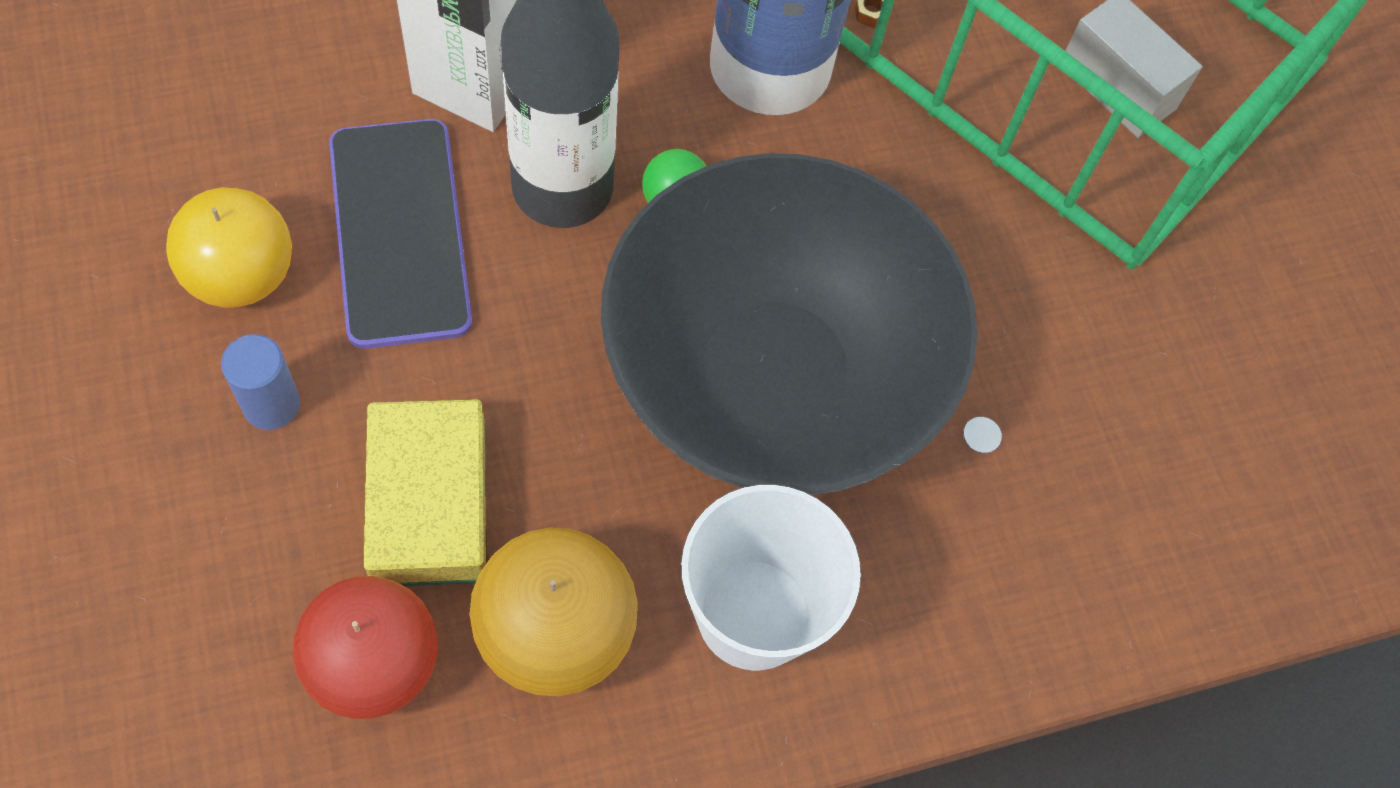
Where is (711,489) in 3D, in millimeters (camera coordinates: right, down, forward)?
(6, 52, 832)

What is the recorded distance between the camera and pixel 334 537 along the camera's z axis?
80.5 centimetres

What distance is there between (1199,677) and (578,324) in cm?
38.6

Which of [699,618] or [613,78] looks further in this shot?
[613,78]

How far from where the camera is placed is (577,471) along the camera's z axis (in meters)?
0.831

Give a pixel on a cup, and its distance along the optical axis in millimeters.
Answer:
[769,575], 810 millimeters

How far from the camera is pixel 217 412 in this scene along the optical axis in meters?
0.829

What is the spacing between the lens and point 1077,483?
0.849 metres

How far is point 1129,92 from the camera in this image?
928 mm

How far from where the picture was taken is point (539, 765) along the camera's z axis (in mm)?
765

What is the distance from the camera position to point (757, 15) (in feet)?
2.803

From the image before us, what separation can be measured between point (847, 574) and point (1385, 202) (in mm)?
449

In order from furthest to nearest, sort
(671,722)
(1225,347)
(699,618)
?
(1225,347) > (671,722) > (699,618)

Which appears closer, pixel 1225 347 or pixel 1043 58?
pixel 1043 58

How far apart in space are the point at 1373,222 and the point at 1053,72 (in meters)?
0.214

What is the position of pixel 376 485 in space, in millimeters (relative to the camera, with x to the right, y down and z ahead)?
(-165, 47, 784)

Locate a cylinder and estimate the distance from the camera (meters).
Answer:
[261,381], 0.777 meters

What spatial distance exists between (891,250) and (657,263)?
131mm

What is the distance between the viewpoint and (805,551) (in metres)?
0.784
